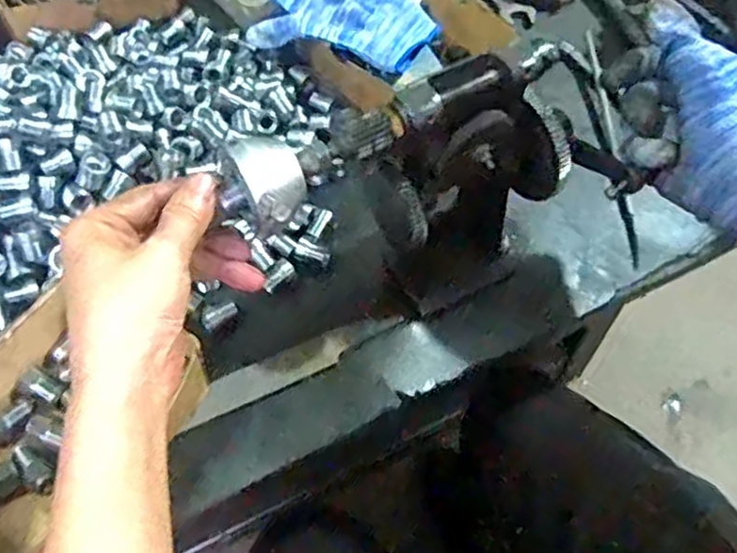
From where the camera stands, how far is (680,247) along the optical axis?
21.51 inches

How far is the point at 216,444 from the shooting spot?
457 mm

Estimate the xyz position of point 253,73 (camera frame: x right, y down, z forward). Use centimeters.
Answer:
(-10.3, -18.2, 61.3)

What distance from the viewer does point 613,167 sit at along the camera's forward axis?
0.453 m

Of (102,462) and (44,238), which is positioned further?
(44,238)

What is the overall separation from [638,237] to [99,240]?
1.341 feet

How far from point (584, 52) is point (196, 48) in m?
0.352

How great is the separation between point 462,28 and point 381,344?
1.026ft

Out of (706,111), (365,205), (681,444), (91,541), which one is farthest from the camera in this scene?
(681,444)

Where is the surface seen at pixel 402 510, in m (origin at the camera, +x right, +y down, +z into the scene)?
(0.027, 0.194, 0.595)

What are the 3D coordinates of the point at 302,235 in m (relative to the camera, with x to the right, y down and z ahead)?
(-0.050, -0.031, 0.519)

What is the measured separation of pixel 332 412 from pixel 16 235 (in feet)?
0.824

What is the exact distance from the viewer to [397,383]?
475 millimetres

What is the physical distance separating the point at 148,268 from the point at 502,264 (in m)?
0.315

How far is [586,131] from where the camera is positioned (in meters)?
0.609

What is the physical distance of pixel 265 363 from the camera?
1.563 ft

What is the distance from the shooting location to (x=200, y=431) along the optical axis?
459 millimetres

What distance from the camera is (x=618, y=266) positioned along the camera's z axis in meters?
0.540

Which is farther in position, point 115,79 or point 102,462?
point 115,79

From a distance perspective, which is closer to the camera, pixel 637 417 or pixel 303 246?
pixel 303 246

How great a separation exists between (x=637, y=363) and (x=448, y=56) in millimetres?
705

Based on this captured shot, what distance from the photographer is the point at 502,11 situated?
69.9 cm

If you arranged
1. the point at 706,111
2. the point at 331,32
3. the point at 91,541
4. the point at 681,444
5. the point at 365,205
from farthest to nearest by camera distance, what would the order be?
the point at 681,444 > the point at 331,32 > the point at 365,205 > the point at 706,111 > the point at 91,541
